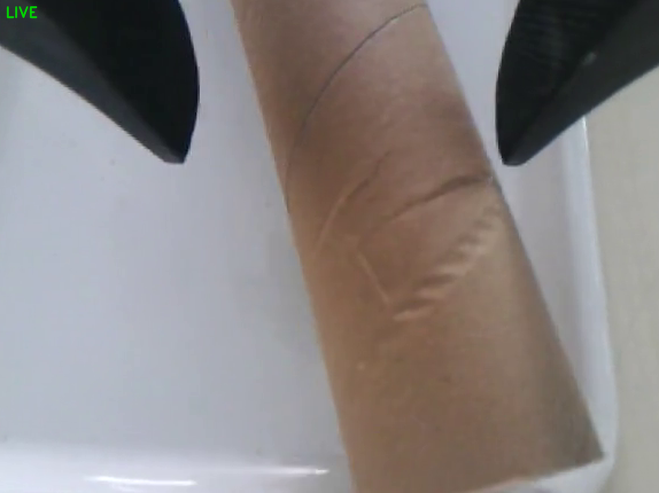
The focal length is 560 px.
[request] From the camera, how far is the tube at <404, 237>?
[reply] 109 millimeters
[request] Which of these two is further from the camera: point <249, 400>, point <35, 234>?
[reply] Point <35, 234>
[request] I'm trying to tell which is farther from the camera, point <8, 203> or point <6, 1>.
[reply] Point <8, 203>
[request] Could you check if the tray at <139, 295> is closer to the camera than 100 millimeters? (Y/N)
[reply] N
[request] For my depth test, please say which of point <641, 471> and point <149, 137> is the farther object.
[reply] Point <641, 471>
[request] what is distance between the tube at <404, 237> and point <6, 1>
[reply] 71 millimeters
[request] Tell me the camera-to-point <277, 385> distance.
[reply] 156 millimeters
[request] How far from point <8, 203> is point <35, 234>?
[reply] 16 millimeters
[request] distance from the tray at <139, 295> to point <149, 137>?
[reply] 78 millimeters
